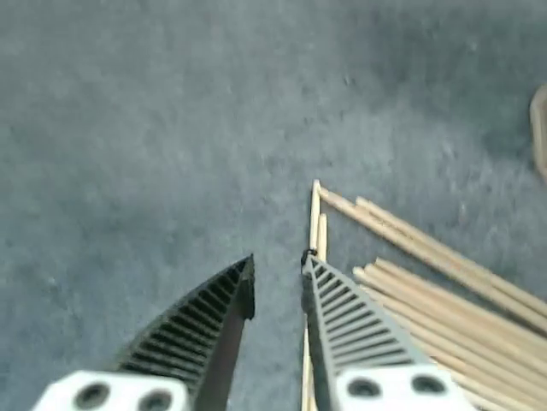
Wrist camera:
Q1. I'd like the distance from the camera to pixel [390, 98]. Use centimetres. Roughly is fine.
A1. 25

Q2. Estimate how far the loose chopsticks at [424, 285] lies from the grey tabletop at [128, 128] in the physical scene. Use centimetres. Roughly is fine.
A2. 23

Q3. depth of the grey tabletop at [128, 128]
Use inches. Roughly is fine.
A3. 11

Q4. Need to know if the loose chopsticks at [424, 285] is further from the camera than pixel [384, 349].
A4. Yes.

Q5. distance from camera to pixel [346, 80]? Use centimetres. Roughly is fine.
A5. 26

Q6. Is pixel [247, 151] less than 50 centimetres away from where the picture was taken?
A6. Yes.

